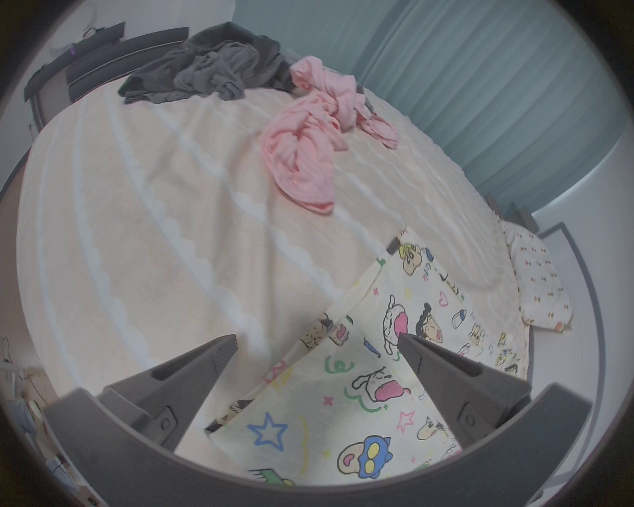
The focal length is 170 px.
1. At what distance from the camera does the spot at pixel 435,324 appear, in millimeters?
181 mm.
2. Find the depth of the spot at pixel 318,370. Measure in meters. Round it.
0.11 m.
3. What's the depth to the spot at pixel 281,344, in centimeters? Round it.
12 cm.
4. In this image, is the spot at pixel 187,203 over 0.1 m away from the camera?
Yep.
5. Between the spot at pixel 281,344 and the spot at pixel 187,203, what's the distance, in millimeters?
151 mm.
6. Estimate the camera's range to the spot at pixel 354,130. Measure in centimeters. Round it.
33 cm.
